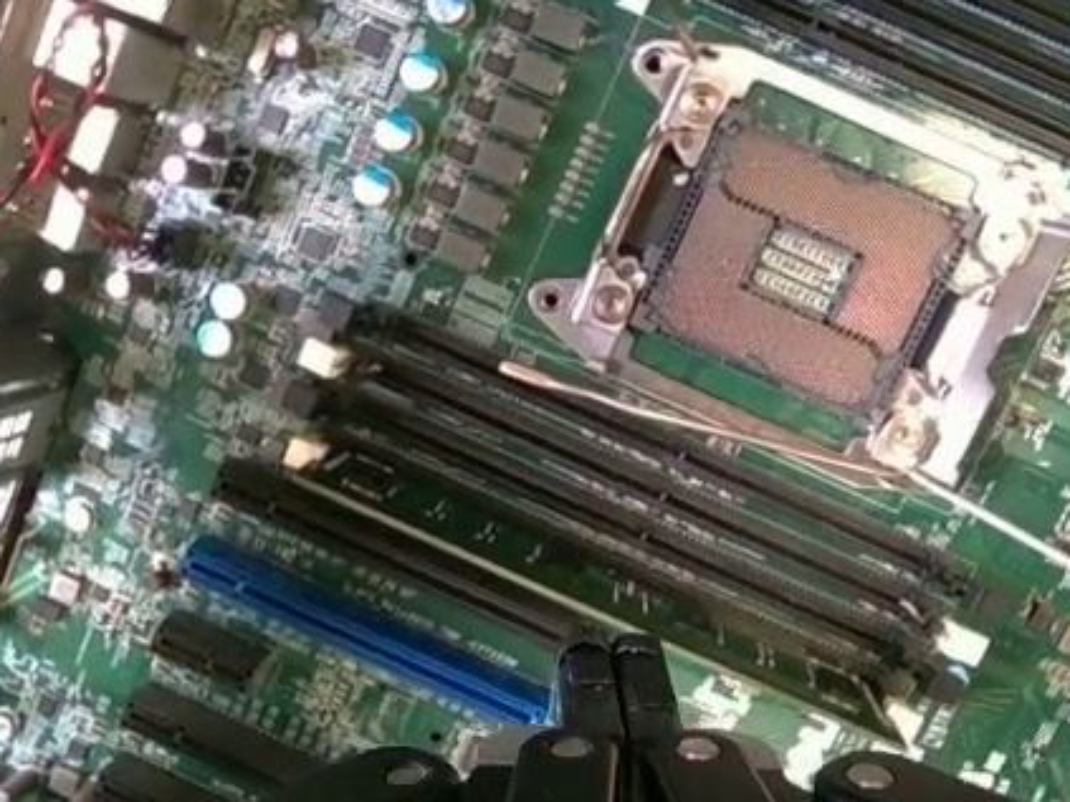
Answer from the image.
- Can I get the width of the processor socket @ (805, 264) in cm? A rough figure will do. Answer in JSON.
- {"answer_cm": 6}
